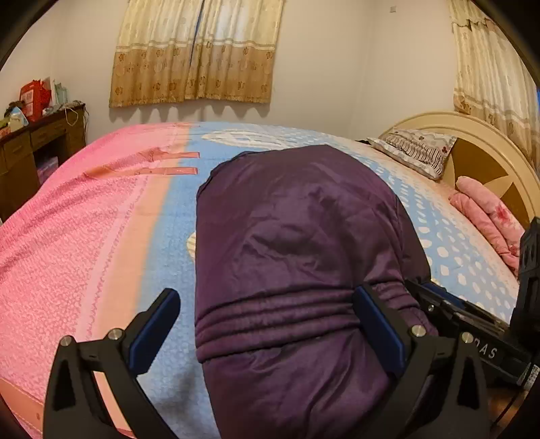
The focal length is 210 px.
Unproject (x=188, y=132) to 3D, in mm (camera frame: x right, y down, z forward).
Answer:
(-281, -375, 685)

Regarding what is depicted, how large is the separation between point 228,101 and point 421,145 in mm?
1439

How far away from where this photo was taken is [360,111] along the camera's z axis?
1.527 metres

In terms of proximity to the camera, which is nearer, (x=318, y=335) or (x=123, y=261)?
(x=318, y=335)

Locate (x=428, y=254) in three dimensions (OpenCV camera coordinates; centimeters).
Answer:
(29.6, 4.1, 28.4)

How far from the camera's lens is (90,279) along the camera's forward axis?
0.162m

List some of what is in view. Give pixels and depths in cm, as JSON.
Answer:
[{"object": "pillow", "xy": [415, 152], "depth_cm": 89.5}, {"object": "bed", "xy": [101, 236], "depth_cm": 21.1}]

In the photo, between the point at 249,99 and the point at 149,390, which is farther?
the point at 249,99

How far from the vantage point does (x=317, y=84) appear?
1.450 meters

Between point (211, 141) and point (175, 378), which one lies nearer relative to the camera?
point (175, 378)

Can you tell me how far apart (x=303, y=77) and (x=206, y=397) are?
1960 mm

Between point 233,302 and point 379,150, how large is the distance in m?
1.303

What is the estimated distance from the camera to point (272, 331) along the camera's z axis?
0.088 meters

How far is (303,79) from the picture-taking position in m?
1.408

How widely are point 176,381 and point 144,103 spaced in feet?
5.965

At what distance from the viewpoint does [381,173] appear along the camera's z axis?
656 mm

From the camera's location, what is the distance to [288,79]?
139.4 cm

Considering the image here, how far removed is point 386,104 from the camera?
3.952 ft
